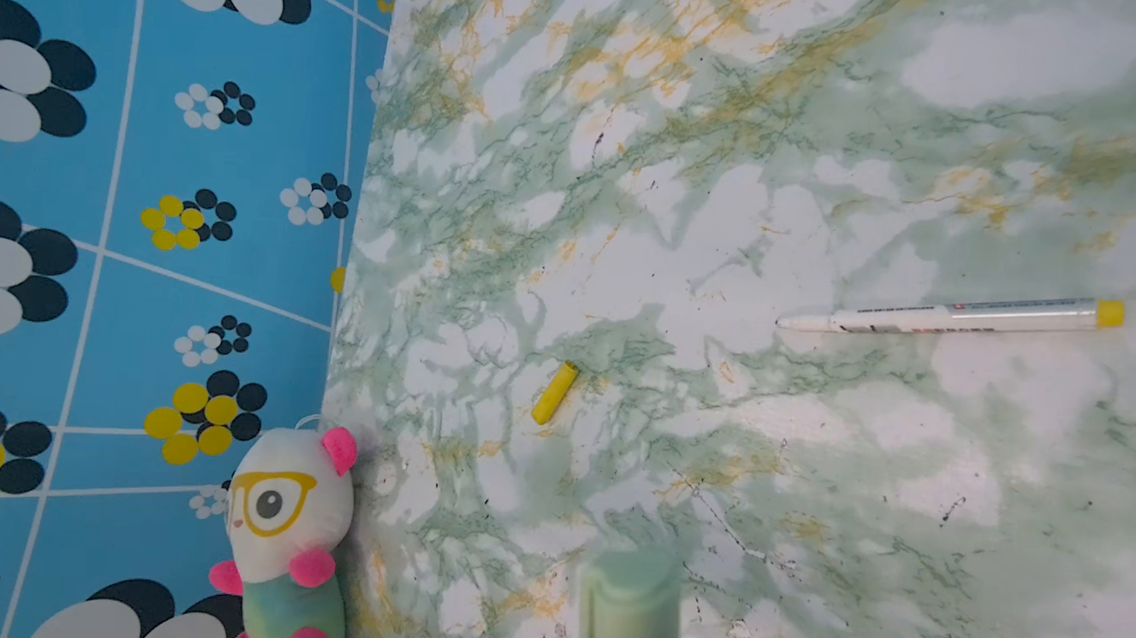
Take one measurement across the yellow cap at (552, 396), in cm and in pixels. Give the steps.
Physical size: about 4.2 cm
Opposite edges: (536, 422), (573, 364)
Size in pixels = sqrt((573 - 536)^2 + (422 - 364)^2) = 69 px
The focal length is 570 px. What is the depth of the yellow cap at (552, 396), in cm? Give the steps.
Distance from the camera = focal length * physical size / size in pixels = 570 * 4.2 / 69 = 34.7 cm
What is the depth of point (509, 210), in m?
0.42
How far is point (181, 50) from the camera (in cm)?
49.9
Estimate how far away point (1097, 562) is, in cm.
20.2
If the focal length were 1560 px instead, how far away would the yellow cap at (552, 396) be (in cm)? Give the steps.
Distance from the camera = focal length * physical size / size in pixels = 1560 * 4.2 / 69 = 95.0 cm
